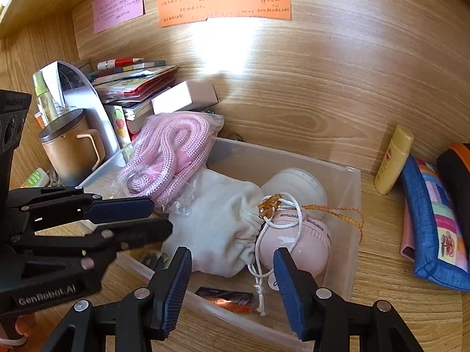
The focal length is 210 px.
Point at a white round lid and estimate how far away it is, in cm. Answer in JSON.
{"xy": [294, 186], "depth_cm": 17.7}
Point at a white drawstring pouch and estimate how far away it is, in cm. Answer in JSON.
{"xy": [213, 223], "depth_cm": 15.5}
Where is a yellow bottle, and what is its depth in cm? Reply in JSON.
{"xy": [393, 159], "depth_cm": 21.5}
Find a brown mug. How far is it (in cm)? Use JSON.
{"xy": [70, 148], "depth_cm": 24.3}
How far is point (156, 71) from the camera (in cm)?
25.0
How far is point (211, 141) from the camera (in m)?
0.206
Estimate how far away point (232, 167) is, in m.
0.240
